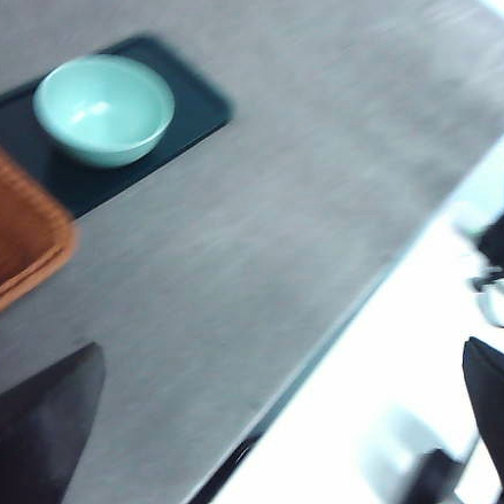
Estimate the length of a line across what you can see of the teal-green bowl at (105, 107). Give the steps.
True size ≈ 12.5 cm
Opposite edges: (62, 64), (149, 151)
Apparent size = √((149 − 62)² + (151 − 64)²) = 123 px
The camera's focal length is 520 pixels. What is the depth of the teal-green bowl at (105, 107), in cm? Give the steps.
Distance from the camera = focal length × true size ÷ apparent size = 520 × 12.5 ÷ 123 = 52.8 cm
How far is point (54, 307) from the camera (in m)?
0.448
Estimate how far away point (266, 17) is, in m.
0.768
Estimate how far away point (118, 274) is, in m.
0.480
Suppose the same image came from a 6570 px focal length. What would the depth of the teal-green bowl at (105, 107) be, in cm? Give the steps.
Distance from the camera = focal length × true size ÷ apparent size = 6570 × 12.5 ÷ 123 = 667.7 cm
